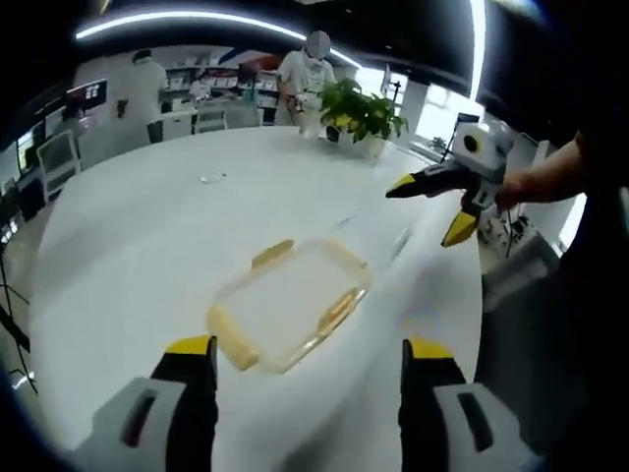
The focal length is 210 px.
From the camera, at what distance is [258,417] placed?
0.399 feet

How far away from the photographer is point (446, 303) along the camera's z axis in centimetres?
25.6

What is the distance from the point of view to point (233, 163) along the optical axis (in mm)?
514

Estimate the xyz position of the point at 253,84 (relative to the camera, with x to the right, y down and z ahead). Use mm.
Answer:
(-1147, -3128, 3051)

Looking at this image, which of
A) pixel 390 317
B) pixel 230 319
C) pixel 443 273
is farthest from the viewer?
pixel 443 273

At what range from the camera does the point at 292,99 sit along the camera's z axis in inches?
48.94

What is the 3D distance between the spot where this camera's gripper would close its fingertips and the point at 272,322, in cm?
8.6

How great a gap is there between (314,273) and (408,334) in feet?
0.456

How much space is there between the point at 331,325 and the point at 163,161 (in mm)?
655

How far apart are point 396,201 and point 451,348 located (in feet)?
1.312

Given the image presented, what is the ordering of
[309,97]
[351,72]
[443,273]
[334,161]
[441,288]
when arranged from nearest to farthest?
1. [441,288]
2. [443,273]
3. [334,161]
4. [309,97]
5. [351,72]

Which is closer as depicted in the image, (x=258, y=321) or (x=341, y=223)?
(x=258, y=321)

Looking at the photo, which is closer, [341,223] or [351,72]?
[341,223]

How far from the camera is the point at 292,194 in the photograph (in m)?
0.417

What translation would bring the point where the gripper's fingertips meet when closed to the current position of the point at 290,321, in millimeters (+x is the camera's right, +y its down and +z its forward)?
(-19, 28, 77)

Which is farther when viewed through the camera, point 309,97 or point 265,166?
point 309,97

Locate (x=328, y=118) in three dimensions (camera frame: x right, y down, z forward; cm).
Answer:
(6.9, -51.3, 73.6)

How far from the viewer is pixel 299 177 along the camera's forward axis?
49.8cm

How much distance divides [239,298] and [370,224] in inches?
10.68

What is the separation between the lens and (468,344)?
0.200 m

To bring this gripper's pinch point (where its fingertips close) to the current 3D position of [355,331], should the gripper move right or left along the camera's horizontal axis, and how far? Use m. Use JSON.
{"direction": "right", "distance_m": 0.049}

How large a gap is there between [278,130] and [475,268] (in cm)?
110.6

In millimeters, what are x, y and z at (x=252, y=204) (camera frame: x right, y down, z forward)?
(-109, -73, 363)

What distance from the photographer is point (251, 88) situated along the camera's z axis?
10.255 ft

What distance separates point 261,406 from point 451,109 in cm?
639.7

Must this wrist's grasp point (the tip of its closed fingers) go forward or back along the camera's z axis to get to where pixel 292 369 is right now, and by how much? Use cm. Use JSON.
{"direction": "forward", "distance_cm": 3.9}

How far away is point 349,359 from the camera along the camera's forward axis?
179 mm
